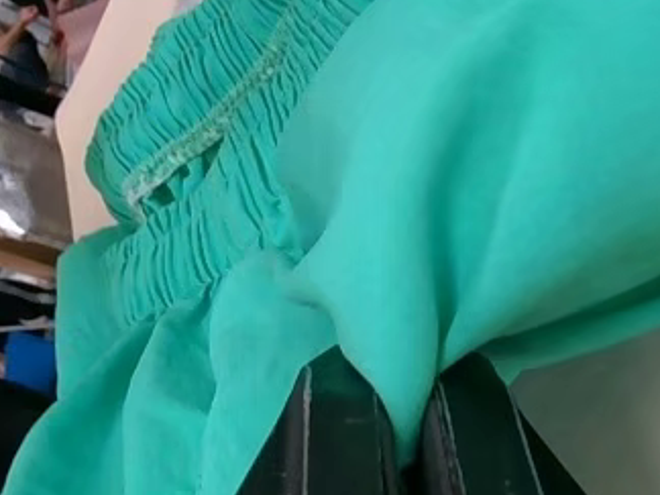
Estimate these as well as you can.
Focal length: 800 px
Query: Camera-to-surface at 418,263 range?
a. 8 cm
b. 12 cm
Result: a
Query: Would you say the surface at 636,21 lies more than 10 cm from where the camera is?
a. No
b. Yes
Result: a
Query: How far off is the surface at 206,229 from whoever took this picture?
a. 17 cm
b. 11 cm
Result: a
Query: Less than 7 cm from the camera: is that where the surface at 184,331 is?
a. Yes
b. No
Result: b
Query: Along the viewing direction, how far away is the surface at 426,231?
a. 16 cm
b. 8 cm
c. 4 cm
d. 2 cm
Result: b
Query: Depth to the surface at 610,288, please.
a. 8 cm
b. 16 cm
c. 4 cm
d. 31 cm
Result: a
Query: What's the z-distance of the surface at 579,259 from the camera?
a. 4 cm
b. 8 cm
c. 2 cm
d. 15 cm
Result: b
